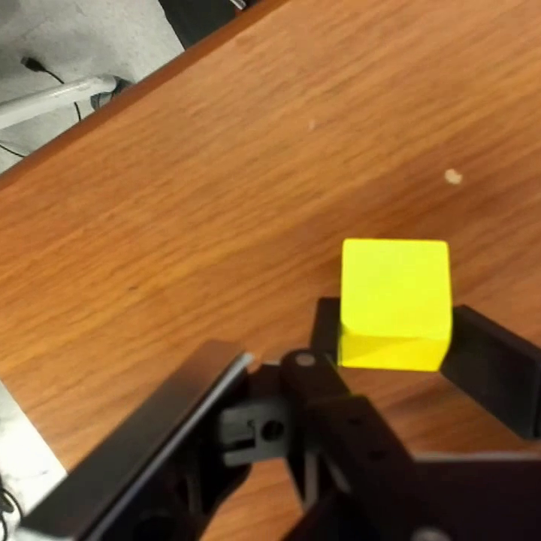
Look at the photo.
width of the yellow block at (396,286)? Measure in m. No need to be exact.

That'd be about 0.03 m.

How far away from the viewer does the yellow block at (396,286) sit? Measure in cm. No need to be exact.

About 15 cm.

